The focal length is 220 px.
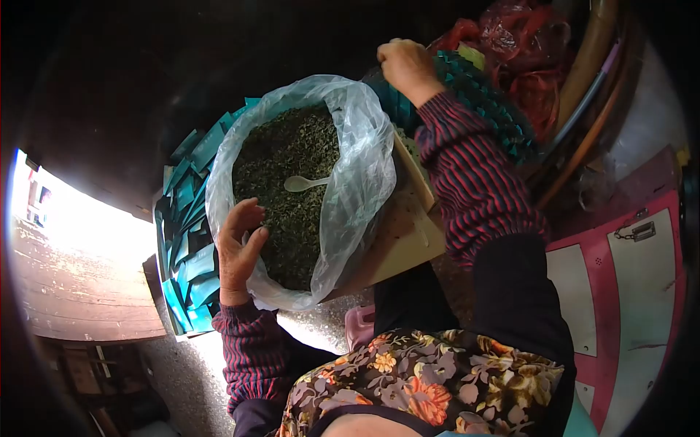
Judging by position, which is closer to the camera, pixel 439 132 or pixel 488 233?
pixel 488 233

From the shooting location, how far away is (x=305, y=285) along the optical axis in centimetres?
35.1

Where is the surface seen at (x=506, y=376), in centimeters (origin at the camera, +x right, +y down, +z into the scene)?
(10.8, 11.6, 10.1)

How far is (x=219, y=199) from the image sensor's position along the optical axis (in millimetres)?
353

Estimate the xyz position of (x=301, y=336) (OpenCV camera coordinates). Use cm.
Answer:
(-24.0, 53.4, 87.0)

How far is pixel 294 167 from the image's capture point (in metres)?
0.44

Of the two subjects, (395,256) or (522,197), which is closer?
(522,197)

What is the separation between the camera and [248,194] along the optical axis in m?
0.41

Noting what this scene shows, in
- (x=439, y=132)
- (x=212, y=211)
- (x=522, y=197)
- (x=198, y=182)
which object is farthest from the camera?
(x=198, y=182)

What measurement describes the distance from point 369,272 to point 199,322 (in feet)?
1.31

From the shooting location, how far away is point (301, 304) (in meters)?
0.33

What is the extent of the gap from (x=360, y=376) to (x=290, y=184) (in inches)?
14.33

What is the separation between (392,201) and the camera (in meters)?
0.44

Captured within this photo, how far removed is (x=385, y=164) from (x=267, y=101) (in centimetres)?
24.1

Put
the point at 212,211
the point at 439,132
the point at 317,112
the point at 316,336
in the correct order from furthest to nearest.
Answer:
the point at 316,336, the point at 317,112, the point at 212,211, the point at 439,132

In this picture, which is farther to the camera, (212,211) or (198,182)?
(198,182)

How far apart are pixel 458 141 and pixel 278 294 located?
34.8cm

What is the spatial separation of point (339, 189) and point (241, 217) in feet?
0.52

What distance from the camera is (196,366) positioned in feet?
2.76

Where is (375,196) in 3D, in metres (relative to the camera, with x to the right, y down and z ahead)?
(0.031, -0.031, 0.357)

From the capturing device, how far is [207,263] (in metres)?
0.34

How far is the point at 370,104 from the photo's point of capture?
0.30 meters

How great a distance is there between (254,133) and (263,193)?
0.443 feet
